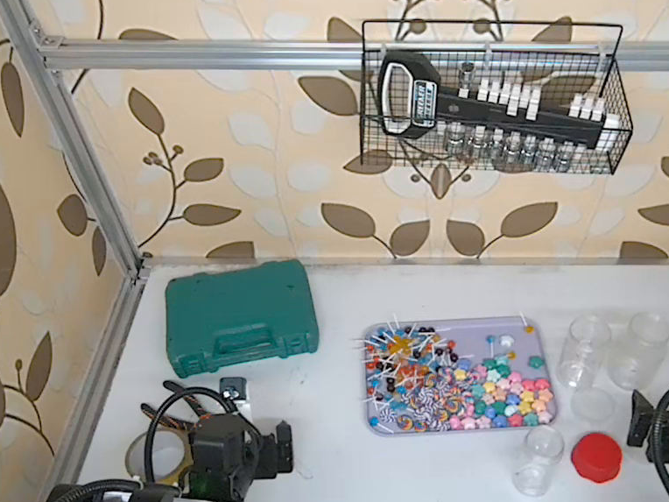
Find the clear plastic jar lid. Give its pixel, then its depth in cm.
(589, 406), 102.8 cm
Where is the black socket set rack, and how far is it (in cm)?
(411, 99), 87.3 cm
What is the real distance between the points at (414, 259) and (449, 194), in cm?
17.0
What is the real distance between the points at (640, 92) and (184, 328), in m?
0.820
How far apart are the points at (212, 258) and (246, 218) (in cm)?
12.2
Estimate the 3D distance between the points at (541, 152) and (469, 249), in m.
0.375
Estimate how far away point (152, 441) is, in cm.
82.5
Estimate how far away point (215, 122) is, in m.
1.041
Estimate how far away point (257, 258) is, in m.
1.255
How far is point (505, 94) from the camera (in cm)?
84.3
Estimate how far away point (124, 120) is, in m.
1.031
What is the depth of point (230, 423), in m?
0.761
